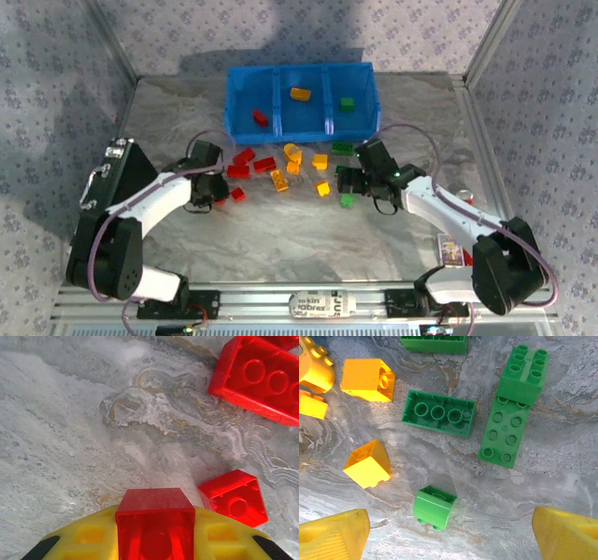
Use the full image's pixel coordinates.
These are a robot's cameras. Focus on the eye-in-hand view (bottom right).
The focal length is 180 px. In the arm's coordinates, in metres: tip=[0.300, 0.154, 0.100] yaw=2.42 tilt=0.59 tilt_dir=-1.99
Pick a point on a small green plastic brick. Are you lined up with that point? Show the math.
Small green plastic brick: at (434, 507)
Where the gripper would land: (468, 494)
Error right in the image ≈ -0.024 m
Error up in the image ≈ -0.006 m
Image right, in the arm's axes = (cos(yaw), sin(yaw)) = (cos(2.42), sin(2.42)) = (-0.751, 0.661)
Image up, in the arm's axes = (-sin(yaw), cos(yaw)) = (-0.661, -0.751)
Move = error right * image right + error up * image up = -0.024 * (-0.751, 0.661) + (-0.006) * (-0.661, -0.751) = (0.022, -0.011) m
Target = tip + move = (0.300, 0.154) + (0.022, -0.011) = (0.322, 0.143) m
Distance to move = sqrt(0.022^2 + (-0.011)^2) = 0.025 m
Lined up (within 0.02 m)? 0.025 >= 0.02, so no
